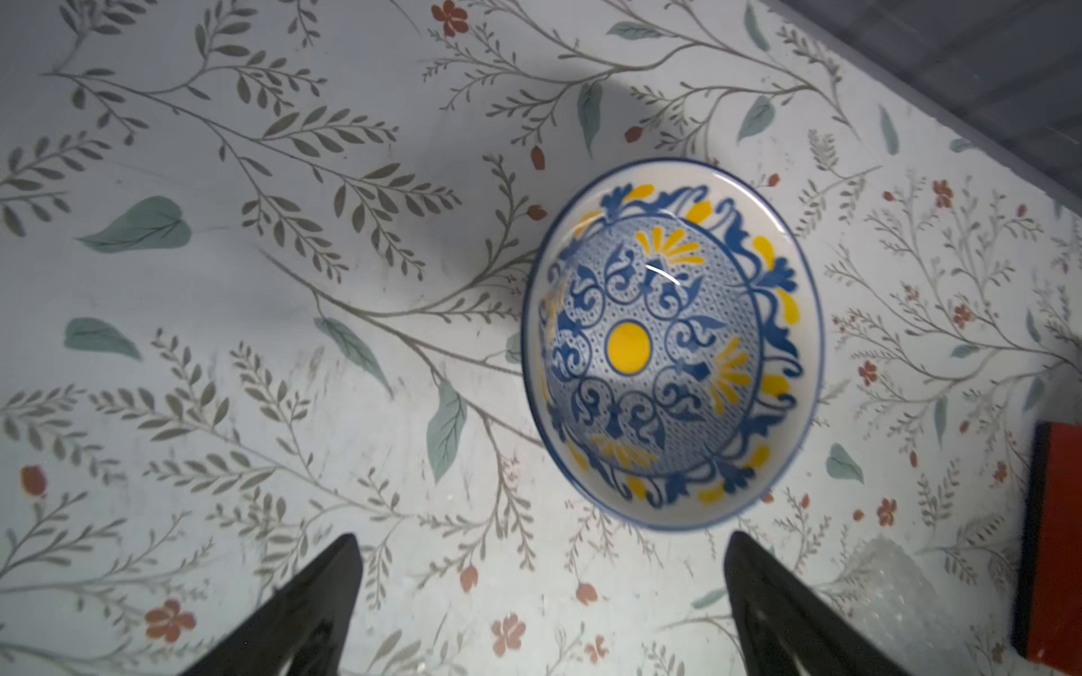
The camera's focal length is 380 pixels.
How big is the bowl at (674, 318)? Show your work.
Physical size ≈ 12.2 cm
Opposite edges: (672, 159), (672, 529)
Size in the image = 529 - 159 = 370 px
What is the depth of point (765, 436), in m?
0.152
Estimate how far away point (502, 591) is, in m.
0.172
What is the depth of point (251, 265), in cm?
14.8
